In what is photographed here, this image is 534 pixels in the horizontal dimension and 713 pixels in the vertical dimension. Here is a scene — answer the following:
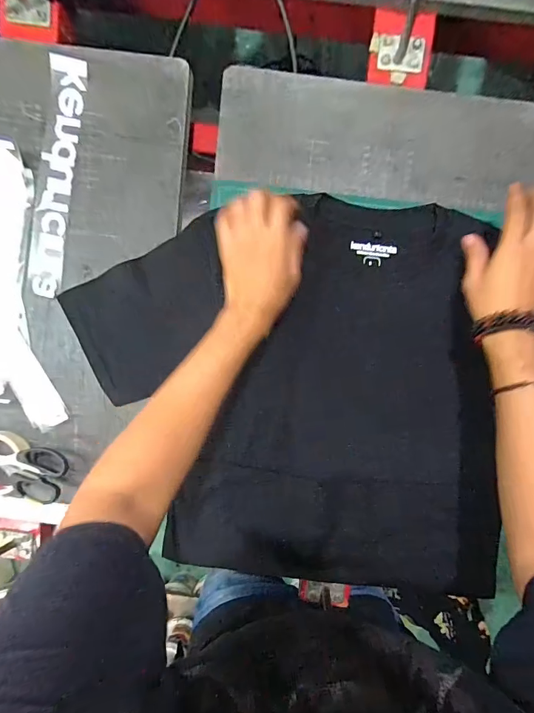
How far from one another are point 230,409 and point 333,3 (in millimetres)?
547

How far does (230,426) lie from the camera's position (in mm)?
546

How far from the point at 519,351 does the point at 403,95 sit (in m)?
0.375

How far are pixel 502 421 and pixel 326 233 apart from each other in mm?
327

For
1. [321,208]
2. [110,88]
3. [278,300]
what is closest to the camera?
[278,300]

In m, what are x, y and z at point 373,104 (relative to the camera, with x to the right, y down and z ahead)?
(0.145, -0.311, 0.567)

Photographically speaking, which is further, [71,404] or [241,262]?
[71,404]

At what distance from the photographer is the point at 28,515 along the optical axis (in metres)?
0.601

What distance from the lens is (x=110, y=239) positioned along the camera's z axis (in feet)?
1.945

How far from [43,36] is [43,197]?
22.1 centimetres

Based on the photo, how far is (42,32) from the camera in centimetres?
65.7

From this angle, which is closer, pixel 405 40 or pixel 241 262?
pixel 241 262

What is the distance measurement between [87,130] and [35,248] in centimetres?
17.1

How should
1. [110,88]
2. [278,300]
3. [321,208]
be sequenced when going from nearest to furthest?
[278,300]
[321,208]
[110,88]

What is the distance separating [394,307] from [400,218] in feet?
0.356

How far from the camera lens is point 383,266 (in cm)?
54.3

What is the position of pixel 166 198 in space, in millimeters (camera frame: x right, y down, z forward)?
(-129, -199, 591)

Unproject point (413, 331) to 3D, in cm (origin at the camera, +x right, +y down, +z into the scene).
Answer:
(20.9, -2.6, 53.8)

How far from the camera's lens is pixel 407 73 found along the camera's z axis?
0.587 meters

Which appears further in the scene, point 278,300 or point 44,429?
point 44,429

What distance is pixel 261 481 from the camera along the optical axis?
535 mm

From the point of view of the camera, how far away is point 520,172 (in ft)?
1.749

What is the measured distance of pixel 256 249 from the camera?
47.6 centimetres
